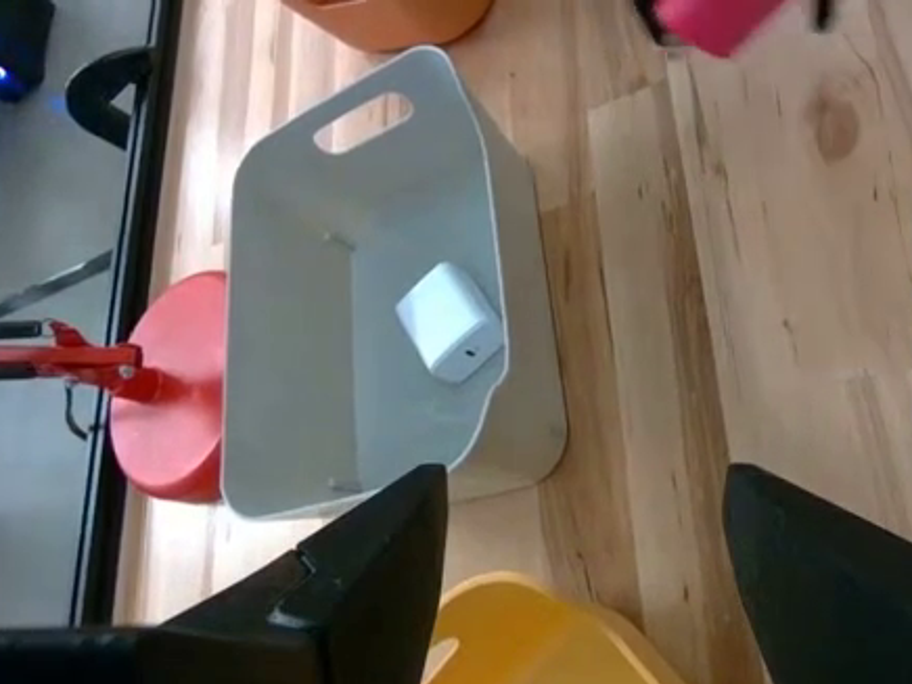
1. Which way to the white cube-shaped charger from the tool tip, left or right?
Left.
2. What is the remaining forward travel for the fingers to reach the white cube-shaped charger? In centimetres, please.
22.1 cm.
3. Up or down in the image to point at the yellow bin near [555, 680]?
Down.
4. How far to go forward till I'm level with the yellow bin near [555, 680]? In centimetres, please.
12.6 cm.
5. how much left or right till im lined up with the yellow bin near [555, 680]
In centimetres, please.
Left 0.3 cm.
